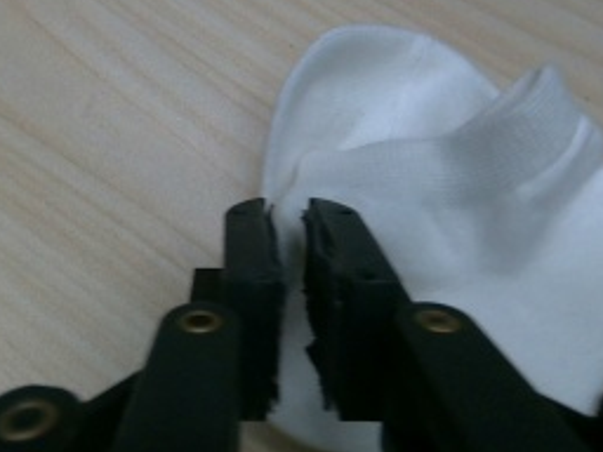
Find the real distance, not the image one, between point x=411, y=286 and point x=476, y=213. Measure in cm. Return JSON.
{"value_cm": 1.8}
Tell me the distance from the viewpoint to point x=411, y=286. Measure in cm. Return JSON.
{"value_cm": 9.8}
From this vantage point, how far off is point x=161, y=48 in cm? Return JSON.
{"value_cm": 13.8}
From the camera, how far is point x=484, y=121 in cm? Return JSON.
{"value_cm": 10.1}
Which of point x=333, y=187 and point x=142, y=170 is at the greater distance from the camera? Return JSON.
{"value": "point x=142, y=170"}
what is distance of the crumpled sock at x=474, y=220 to the camera
Measure in cm. Return JSON.
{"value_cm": 9.9}
depth from camera for point x=476, y=213
Measure in cm. Return JSON.
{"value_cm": 9.9}
What's the range from the camera to point x=387, y=227 in cm? Return JSON.
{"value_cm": 9.7}
